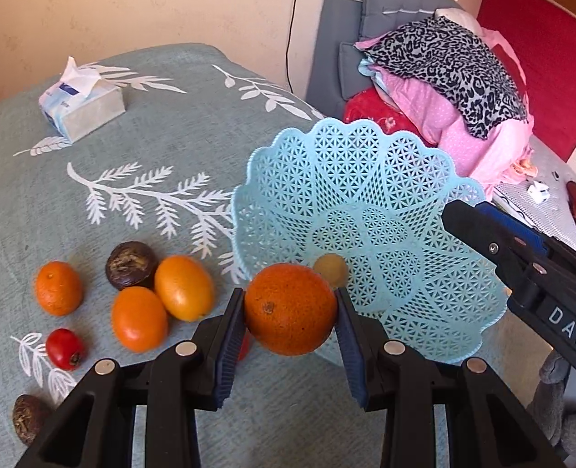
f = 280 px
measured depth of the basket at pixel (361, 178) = 25.7 centimeters
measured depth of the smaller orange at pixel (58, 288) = 14.0 centimeters
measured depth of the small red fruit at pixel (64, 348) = 12.3 centimeters
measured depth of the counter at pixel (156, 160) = 26.0 centimeters
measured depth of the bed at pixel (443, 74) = 93.9 centimeters
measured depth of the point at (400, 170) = 25.2 centimeters
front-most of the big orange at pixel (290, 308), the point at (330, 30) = the big orange at pixel (290, 308)
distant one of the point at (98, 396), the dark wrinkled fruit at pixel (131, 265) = the dark wrinkled fruit at pixel (131, 265)
